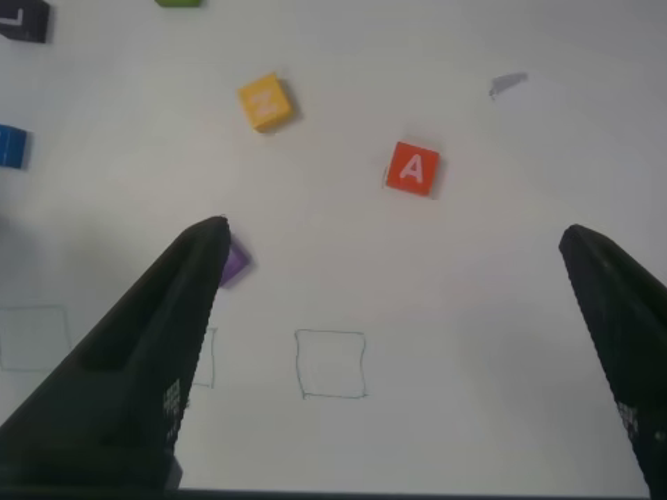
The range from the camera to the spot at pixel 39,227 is 13.9 inches.
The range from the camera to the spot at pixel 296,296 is 12.9 inches.
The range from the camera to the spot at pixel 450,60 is 12.4 inches.
